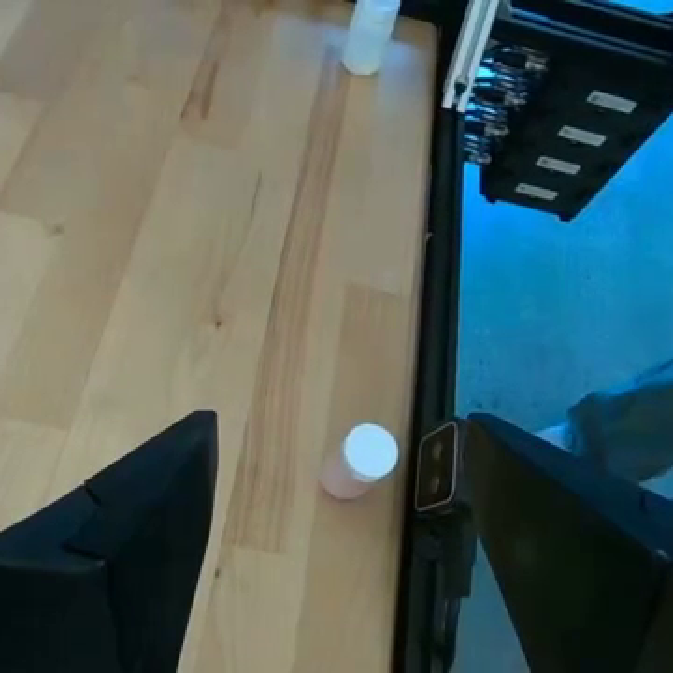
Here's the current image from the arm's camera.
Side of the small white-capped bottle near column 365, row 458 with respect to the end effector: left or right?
Right.
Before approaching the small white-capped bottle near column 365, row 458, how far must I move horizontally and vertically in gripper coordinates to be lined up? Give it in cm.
2.7 centimeters to the right, 9.5 centimeters down.
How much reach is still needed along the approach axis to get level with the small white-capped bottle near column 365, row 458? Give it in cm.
Roughly 15.4 centimeters.
